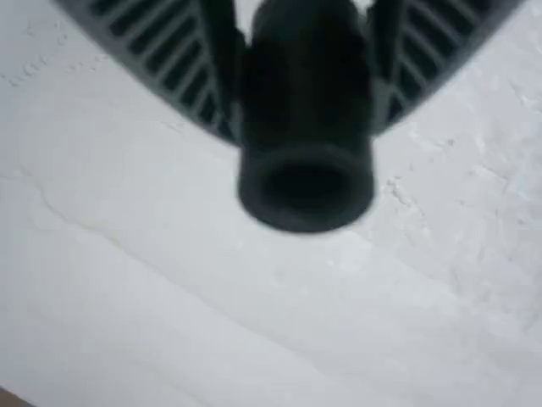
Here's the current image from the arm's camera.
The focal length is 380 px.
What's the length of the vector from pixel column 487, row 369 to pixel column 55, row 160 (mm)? Approximately 349 mm.
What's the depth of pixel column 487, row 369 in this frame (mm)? Approximately 273 mm.
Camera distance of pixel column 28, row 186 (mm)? Approximately 292 mm.
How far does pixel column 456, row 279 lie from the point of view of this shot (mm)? Approximately 272 mm.
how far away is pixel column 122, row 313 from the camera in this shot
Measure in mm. Approximately 289 mm.
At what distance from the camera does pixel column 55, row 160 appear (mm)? Approximately 290 mm.
